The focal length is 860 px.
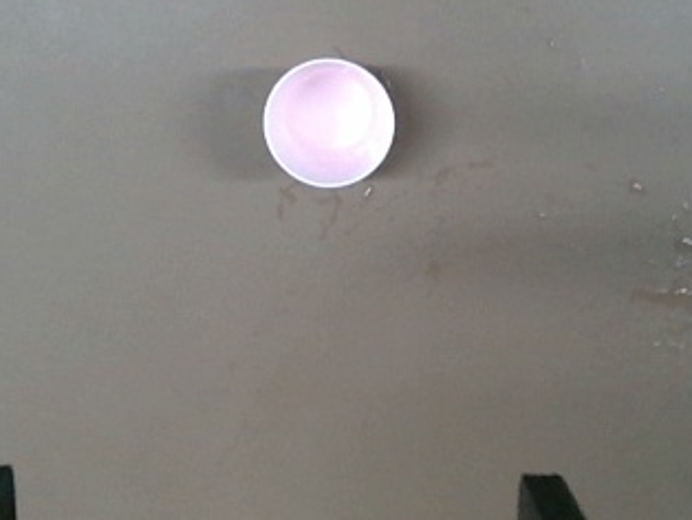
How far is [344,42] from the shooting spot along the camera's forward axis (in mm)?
569

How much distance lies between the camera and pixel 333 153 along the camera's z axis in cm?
56.2

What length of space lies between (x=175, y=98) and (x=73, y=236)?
0.408 ft

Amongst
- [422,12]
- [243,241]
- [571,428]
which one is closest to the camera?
[422,12]

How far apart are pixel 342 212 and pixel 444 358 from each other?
131 millimetres

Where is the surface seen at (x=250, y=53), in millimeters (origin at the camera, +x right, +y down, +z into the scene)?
(-65, -140, 571)

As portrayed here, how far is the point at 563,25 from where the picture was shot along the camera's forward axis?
22.35 inches

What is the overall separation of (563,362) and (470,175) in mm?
155

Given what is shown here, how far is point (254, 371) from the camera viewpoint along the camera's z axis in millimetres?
632

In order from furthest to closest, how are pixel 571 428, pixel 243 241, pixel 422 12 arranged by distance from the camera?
1. pixel 571 428
2. pixel 243 241
3. pixel 422 12

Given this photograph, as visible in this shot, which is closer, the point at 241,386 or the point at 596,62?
the point at 596,62

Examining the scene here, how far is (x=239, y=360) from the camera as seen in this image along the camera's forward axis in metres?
0.629

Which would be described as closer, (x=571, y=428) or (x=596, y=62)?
(x=596, y=62)

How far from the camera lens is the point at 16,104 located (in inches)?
22.77

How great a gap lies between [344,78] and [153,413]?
0.937ft

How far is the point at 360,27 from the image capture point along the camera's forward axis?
0.567m

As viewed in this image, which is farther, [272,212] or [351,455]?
[351,455]

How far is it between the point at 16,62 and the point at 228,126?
0.151 m

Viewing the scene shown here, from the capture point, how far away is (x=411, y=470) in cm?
65.3

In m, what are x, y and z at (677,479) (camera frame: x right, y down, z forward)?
(0.248, 0.163, 0.656)

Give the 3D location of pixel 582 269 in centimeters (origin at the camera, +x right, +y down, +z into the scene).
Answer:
(16.8, 0.6, 61.3)

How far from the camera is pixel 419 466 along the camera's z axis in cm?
65.2

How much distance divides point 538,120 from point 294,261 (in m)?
0.196
